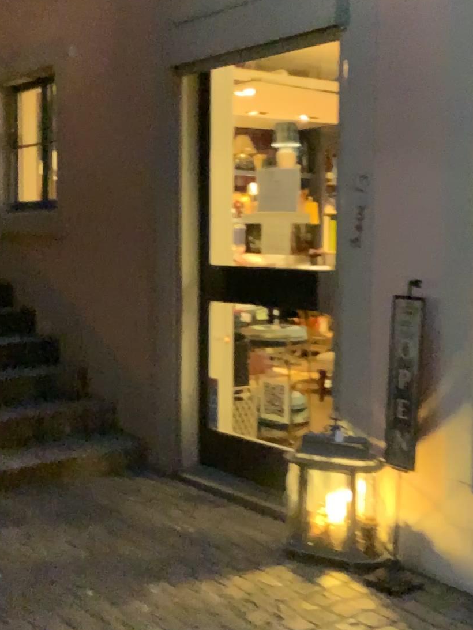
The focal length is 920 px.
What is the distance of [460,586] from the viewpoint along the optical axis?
3.50m

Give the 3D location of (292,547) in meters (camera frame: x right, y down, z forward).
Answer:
(0.23, 0.95, 3.84)

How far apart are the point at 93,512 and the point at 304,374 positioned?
46.1 inches

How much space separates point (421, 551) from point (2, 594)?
160 centimetres

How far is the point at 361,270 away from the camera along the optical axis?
3.85 meters

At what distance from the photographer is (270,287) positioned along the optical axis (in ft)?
14.8

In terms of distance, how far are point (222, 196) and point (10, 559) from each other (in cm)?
203

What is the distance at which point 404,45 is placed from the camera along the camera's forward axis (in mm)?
3599

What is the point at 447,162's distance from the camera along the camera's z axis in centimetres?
349

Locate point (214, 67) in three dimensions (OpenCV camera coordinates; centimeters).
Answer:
(-11, -121, 446)

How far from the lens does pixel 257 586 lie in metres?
3.42

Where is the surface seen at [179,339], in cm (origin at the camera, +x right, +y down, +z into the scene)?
(-30, 13, 485)

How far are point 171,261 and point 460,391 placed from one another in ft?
6.03

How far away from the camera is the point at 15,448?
483 cm

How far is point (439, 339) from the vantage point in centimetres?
356

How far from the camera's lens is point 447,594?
349 cm
